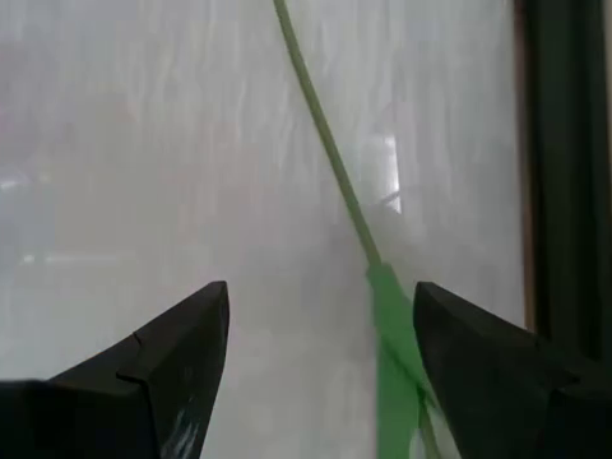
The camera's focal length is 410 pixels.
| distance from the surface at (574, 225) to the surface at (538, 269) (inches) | 0.8 |
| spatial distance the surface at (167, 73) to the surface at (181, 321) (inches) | 5.7 |
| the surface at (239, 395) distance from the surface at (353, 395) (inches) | 2.0 |
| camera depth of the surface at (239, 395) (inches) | 7.0 |
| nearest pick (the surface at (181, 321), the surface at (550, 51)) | surface at (181, 321) |
